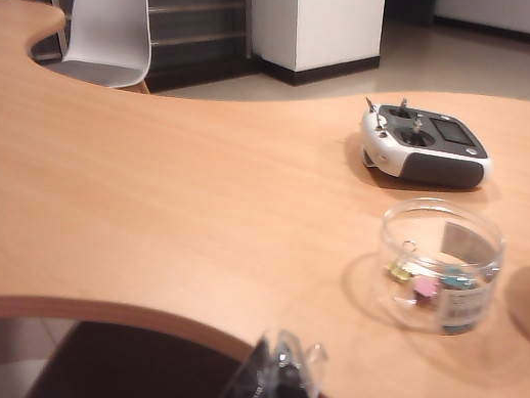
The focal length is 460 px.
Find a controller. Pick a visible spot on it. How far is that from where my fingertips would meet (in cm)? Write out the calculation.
Where the fingertips would meet: pixel (269, 356), depth ≈ 9.5 cm
Controller: pixel (425, 147), depth ≈ 54.9 cm
Forward = object depth − fingertip depth = 54.9 − 9.5 = 45.4 cm
Right of the fingertips ≈ 14.0 cm
Down from the fingertips ≈ -6.4 cm
Distance = √(forward² + right² + down²) = √(45.4² + 14.0² + (-6.4)²) = 47.9 cm
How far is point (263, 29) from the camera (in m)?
3.520
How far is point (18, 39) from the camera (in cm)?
105.4
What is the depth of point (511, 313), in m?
0.383
